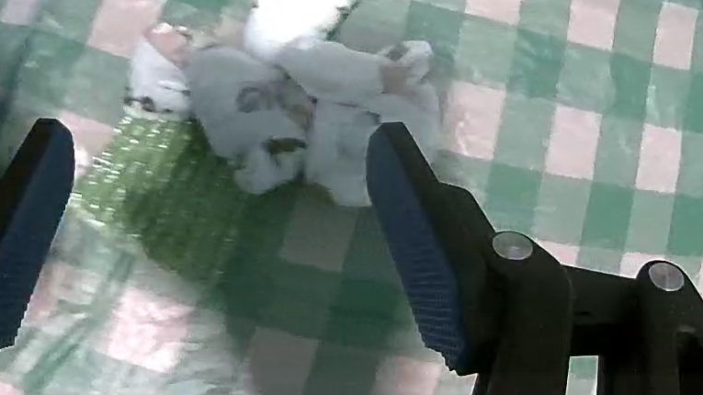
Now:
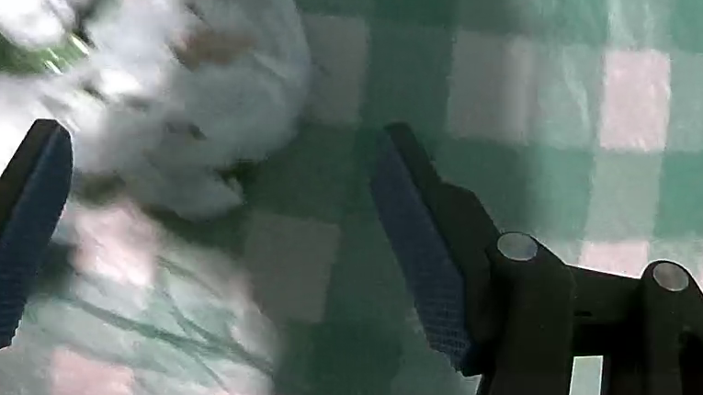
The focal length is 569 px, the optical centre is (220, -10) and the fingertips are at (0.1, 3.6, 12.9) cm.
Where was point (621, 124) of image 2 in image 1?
[649, 175]
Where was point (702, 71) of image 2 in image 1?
out of view
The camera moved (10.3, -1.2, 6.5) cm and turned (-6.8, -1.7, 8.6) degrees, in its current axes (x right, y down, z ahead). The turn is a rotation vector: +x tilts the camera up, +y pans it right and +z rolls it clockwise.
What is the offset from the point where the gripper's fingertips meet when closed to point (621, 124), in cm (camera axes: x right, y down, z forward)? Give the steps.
In image 1: (649, 175)
Lens distortion: too large to triangulate
Estimated depth ≈ 16.1 cm
Right of the camera ≈ 14.3 cm
Down from the camera ≈ 4.8 cm
Offset = (right, down, depth) - fingertips = (14.3, 4.8, 16.1) - (0.1, 3.6, 12.9) = (14.2, 1.2, 3.2) cm
Would closing now pinch that exact spot? no
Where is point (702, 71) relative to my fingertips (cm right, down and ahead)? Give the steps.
In image 1: out of view, so can't triangulate
Estimated depth ≈ 15.6 cm
Right of the camera ≈ 18.3 cm
Down from the camera ≈ 3.1 cm
Offset = (right, down, depth) - fingertips = (18.3, 3.1, 15.6) - (0.1, 3.6, 12.9) = (18.2, -0.5, 2.7) cm
Would closing now pinch that exact spot? no
